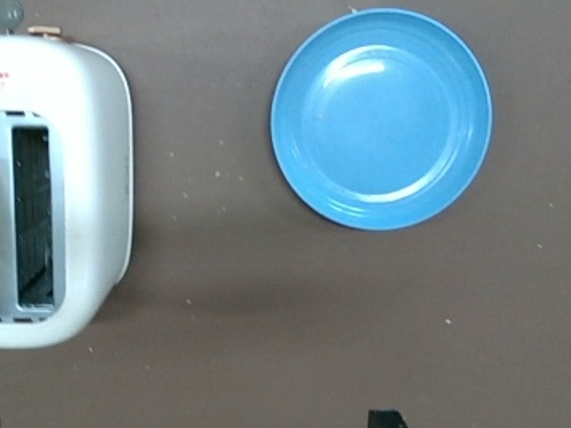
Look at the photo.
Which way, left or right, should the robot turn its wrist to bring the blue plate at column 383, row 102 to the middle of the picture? right
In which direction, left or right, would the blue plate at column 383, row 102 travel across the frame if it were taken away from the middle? right
